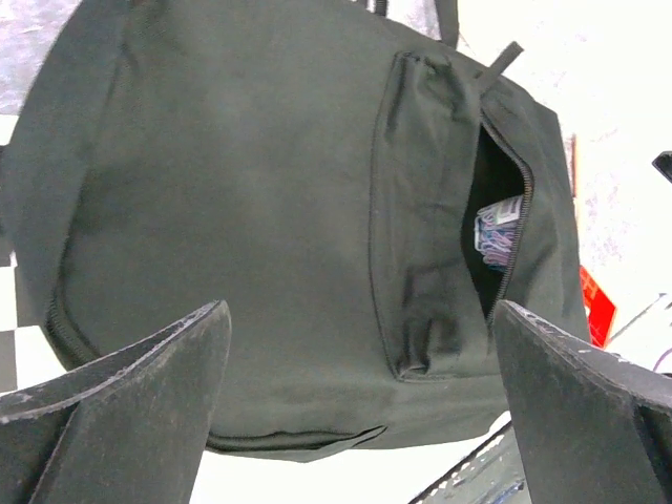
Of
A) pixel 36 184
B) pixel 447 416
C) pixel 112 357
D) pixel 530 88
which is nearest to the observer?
pixel 112 357

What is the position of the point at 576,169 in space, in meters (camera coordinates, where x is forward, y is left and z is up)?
(0.600, -0.332, 0.114)

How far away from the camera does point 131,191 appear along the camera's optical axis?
240 mm

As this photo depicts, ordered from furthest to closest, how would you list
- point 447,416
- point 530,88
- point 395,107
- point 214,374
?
1. point 530,88
2. point 447,416
3. point 395,107
4. point 214,374

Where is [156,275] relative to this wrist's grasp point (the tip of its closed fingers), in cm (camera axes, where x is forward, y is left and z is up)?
(8.2, 9.7, 0.7)

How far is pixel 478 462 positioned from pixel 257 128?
400mm

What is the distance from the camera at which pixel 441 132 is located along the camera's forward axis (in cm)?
30.9

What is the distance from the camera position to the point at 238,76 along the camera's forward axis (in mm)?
267

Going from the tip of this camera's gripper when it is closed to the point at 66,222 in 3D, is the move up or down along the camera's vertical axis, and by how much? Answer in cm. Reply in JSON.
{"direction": "up", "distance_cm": 3.3}

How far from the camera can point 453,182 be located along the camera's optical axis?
319mm

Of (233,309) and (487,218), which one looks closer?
(233,309)

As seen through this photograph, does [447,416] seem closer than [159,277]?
No

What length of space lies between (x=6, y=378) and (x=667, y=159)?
446 millimetres

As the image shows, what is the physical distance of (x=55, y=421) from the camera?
0.220 ft

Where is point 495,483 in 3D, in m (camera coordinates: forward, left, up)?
(0.471, -0.170, -0.248)

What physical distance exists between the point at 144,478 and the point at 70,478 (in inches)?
0.98

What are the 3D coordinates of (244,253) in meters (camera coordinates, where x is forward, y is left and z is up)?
(0.258, 0.051, -0.001)

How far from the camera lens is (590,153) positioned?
2.035 feet

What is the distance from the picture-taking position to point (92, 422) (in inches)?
2.98

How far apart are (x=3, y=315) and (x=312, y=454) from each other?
0.200 meters

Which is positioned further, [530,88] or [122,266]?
[530,88]

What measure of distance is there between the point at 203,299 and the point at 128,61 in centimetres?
12.9

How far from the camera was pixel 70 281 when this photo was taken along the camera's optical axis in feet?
0.692

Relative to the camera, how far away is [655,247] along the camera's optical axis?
2.294 ft

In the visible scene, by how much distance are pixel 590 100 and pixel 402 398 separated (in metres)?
0.579

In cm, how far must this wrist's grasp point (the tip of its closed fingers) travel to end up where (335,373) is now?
12.0

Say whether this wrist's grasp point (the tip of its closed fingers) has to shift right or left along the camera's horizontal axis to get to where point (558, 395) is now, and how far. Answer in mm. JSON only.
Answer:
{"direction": "right", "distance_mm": 40}
